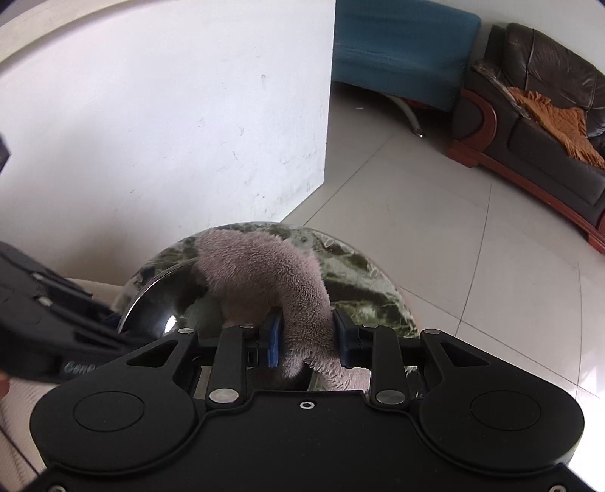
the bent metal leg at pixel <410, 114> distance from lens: 145.1 cm.
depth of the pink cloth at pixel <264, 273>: 14.6 cm.
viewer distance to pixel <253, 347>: 9.5 cm.
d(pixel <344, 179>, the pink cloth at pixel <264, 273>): 107.5 cm.
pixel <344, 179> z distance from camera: 116.4 cm.
